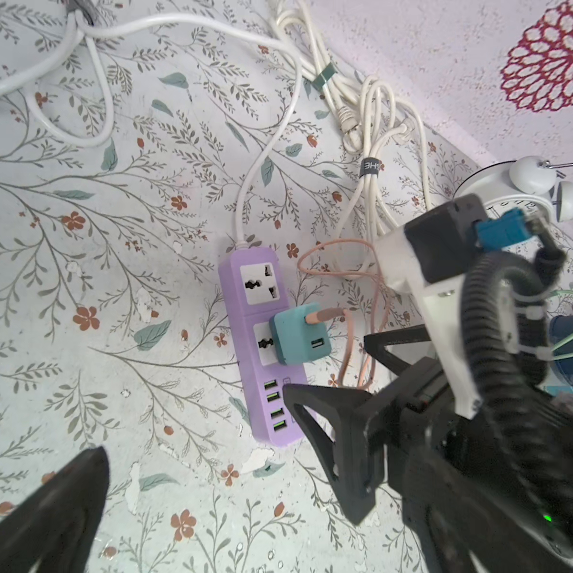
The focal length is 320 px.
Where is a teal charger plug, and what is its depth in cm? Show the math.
Pixel: (301, 339)
Opposite edges: (274, 341), (326, 328)
Apparent size = sqrt((326 - 274)^2 + (341 - 328)^2) = 54 px
Physical size: about 4.3 cm
Depth = focal length * physical size / apparent size = 320 * 4.3 / 54 = 25.5 cm
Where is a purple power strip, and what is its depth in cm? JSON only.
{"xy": [250, 269], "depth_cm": 28.9}
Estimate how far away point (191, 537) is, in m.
0.24
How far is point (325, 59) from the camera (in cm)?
39.8
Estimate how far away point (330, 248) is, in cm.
36.5
